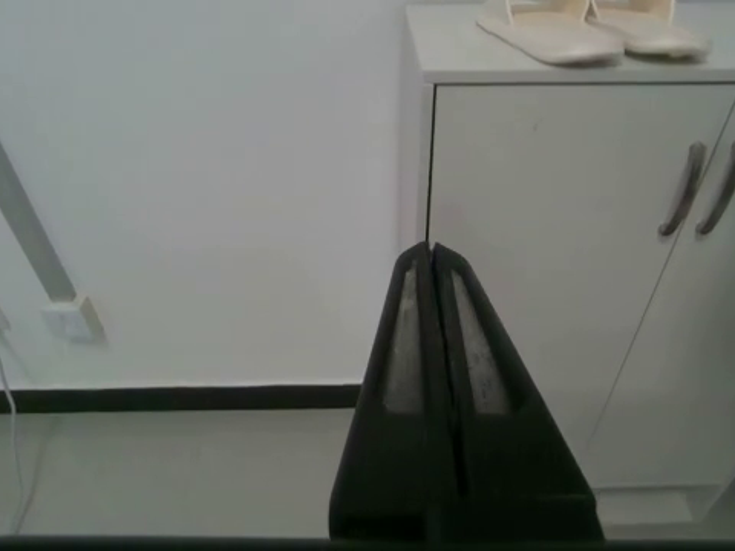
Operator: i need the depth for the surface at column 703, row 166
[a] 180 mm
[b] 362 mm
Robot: [b] 362 mm
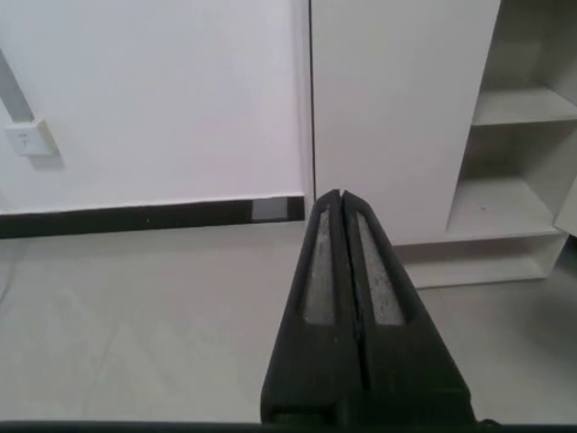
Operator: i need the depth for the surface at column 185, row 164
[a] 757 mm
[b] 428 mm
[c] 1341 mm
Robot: [a] 757 mm
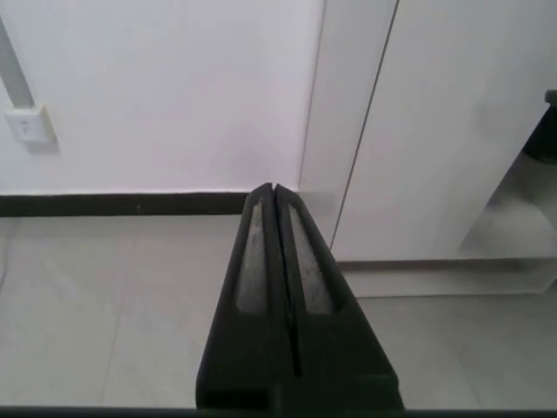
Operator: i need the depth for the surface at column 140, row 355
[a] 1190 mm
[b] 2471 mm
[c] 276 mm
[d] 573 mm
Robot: [d] 573 mm
